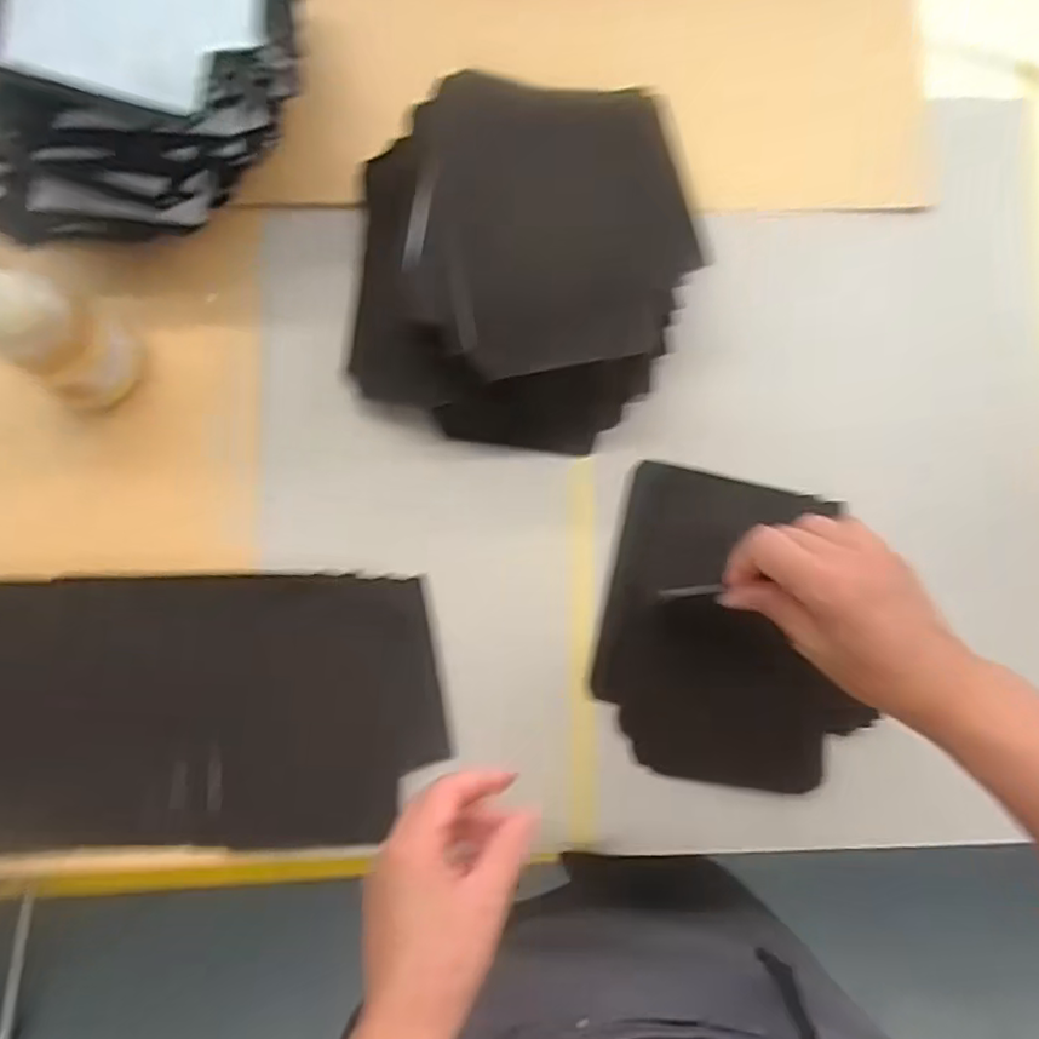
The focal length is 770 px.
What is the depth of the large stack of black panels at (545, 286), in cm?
51.1
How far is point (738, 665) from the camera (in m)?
0.520
